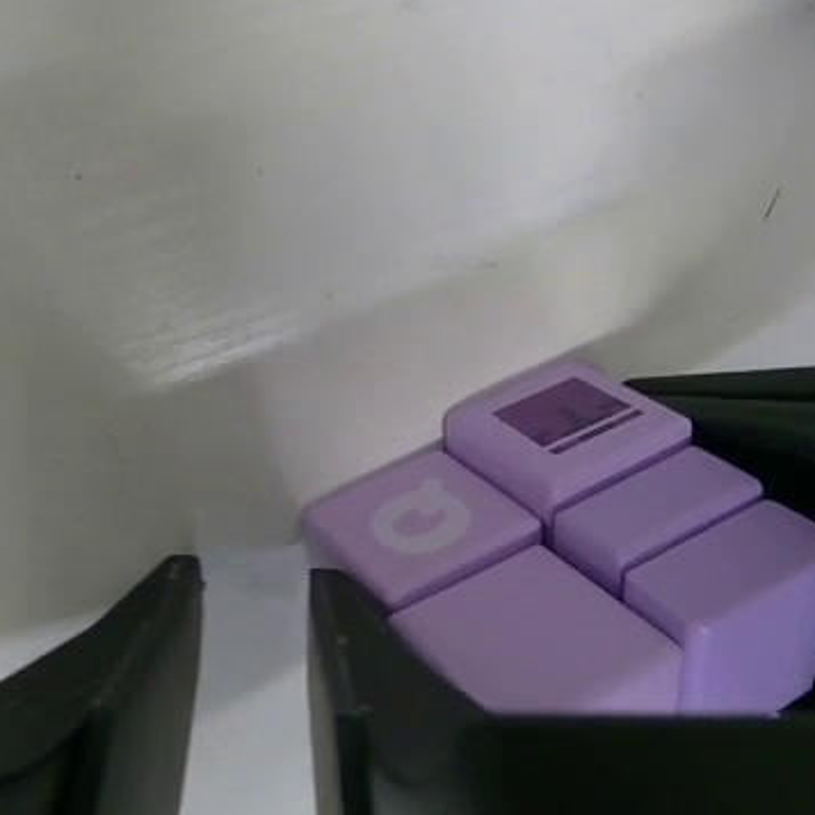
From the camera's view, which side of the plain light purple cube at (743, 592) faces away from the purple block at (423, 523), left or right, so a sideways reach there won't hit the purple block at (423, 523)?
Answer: Right
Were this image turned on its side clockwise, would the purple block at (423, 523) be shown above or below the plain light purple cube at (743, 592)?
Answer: Above
